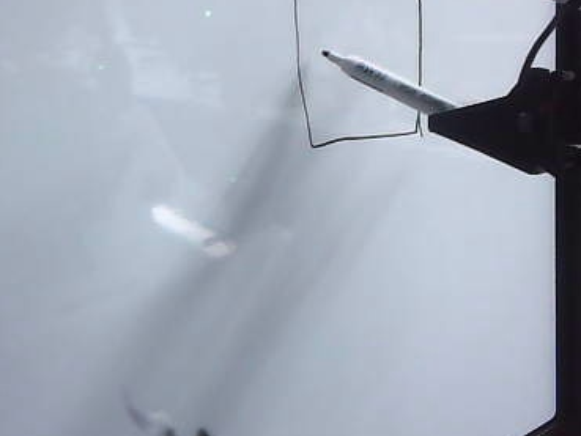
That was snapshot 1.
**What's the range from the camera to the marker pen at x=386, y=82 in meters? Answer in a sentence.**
Its depth is about 0.489 m.

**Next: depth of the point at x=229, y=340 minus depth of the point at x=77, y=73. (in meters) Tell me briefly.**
By about 0.123 m.

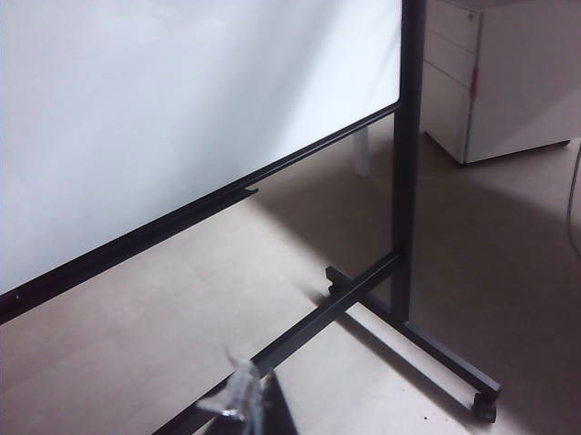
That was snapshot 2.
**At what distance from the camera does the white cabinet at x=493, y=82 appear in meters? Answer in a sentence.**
The white cabinet at x=493, y=82 sits about 1.549 m away.

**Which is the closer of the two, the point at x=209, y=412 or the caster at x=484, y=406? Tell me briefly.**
The point at x=209, y=412, it seems.

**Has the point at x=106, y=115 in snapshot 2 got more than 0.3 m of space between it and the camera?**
yes

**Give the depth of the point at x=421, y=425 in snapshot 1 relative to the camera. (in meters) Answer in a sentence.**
The depth is 0.713 m.

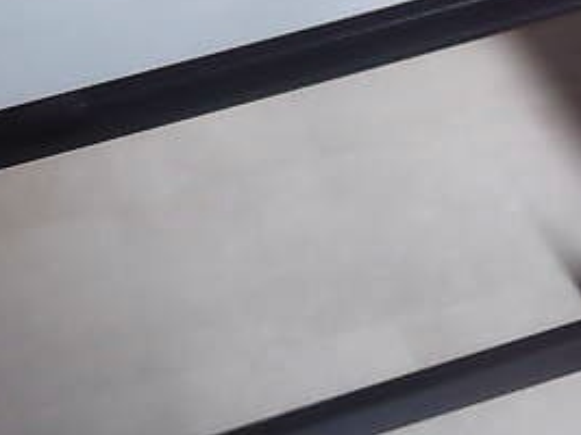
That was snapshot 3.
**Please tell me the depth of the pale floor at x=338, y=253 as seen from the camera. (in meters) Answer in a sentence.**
That's 1.348 m.

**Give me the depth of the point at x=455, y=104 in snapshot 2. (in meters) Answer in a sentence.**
Its depth is about 1.694 m.

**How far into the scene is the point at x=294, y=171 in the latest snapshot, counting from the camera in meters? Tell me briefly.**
About 1.467 m.

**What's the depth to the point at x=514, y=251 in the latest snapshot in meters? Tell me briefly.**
About 1.333 m from the camera.

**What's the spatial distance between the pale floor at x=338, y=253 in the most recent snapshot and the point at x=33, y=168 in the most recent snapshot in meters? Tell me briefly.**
Roughly 0.507 m.

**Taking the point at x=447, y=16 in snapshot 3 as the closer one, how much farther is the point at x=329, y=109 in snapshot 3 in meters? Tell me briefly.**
Something like 1.040 m.

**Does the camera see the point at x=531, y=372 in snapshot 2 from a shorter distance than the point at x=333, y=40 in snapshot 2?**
no

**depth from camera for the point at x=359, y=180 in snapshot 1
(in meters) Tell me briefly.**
About 0.587 m from the camera.

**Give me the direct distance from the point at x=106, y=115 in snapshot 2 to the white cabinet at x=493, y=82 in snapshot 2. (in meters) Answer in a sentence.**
I'd say 1.528 m.

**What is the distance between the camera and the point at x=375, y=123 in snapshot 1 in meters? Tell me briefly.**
Depth: 0.579 m.

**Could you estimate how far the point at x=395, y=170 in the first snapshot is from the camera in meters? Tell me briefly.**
About 0.605 m.

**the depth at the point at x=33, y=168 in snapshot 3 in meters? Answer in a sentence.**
It's 1.509 m away.

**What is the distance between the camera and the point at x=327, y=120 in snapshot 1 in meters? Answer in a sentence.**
The depth is 0.552 m.

